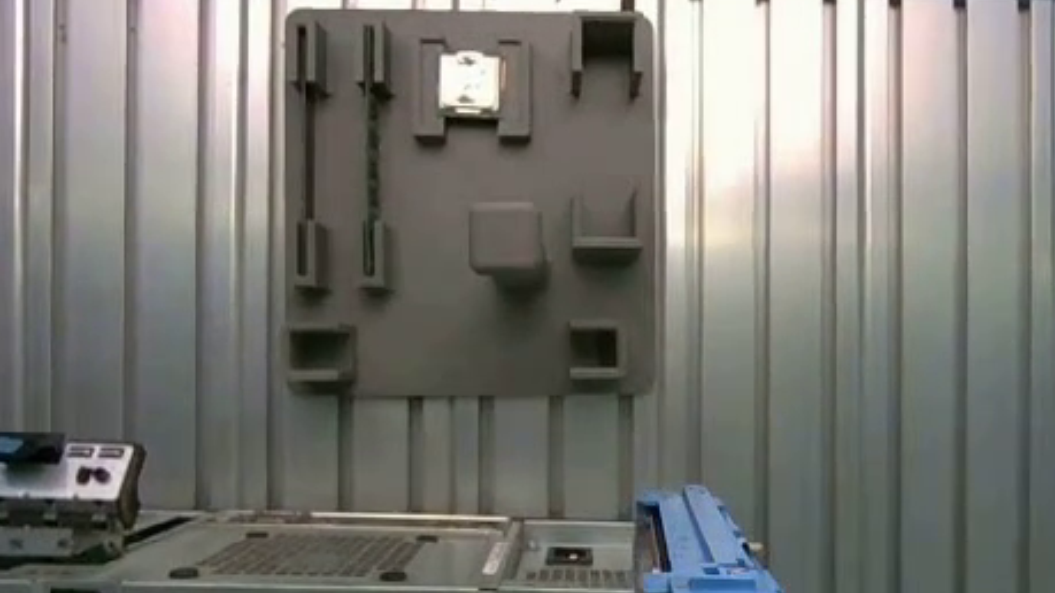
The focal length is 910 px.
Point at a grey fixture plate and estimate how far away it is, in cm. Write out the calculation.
Location: (472, 162)
Endpoints: (471, 12), (471, 394)
Apparent size = 394 - 12 = 382 px
Actual size ~ 21.4 cm
Depth = focal length * actual size / apparent size = 910 * 21.4 / 382 = 51.0 cm
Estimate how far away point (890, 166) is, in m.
0.537
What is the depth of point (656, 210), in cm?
52.6
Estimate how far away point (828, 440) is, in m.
0.532
